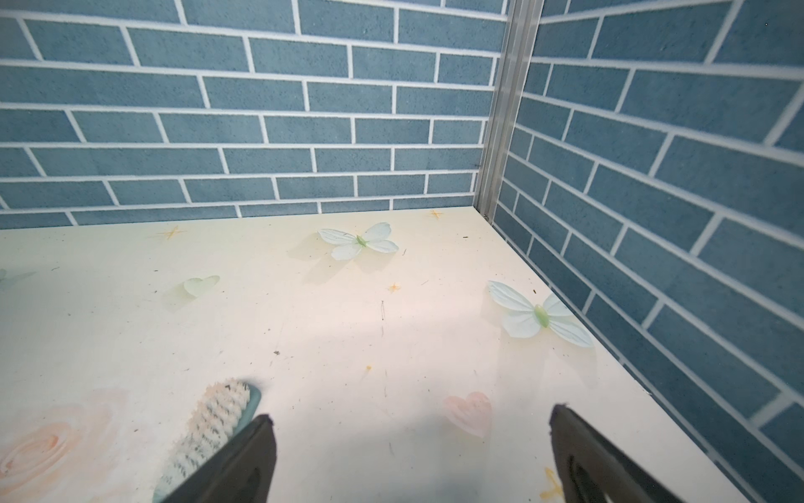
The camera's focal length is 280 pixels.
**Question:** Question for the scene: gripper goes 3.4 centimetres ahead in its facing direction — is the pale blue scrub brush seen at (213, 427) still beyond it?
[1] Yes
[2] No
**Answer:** 1

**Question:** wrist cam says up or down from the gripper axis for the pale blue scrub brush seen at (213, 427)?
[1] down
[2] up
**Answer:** 1

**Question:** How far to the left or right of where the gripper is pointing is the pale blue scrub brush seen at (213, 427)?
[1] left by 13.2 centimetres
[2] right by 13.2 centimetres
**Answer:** 1

